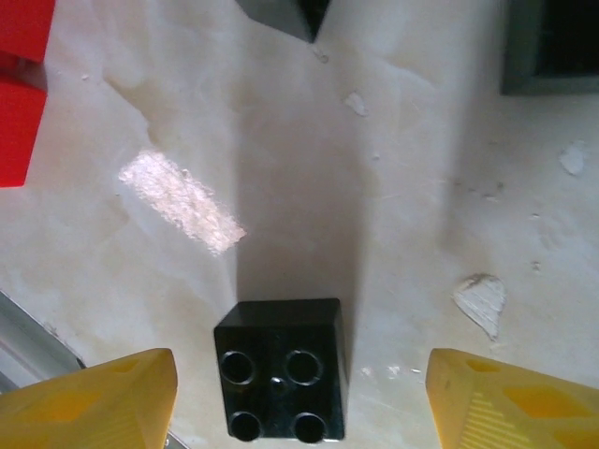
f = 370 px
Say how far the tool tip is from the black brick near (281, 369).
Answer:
0.7 cm.
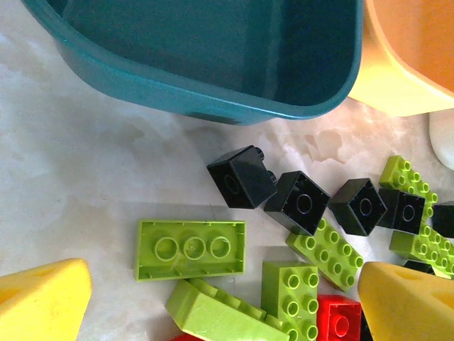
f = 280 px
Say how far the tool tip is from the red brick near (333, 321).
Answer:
13.4 cm.
